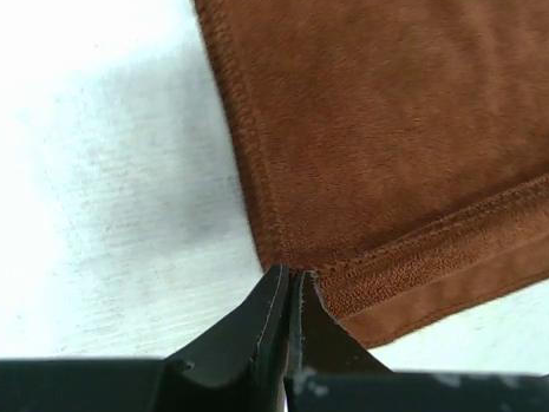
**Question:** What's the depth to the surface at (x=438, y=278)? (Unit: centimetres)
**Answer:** 22.3 cm.

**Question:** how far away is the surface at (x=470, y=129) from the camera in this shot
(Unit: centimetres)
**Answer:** 21.2 cm.

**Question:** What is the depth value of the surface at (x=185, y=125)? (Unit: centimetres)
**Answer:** 19.2 cm.

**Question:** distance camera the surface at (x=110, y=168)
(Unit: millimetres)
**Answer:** 189 mm.

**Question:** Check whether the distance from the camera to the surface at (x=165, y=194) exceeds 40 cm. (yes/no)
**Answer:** No.

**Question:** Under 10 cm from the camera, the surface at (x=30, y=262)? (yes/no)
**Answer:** No.

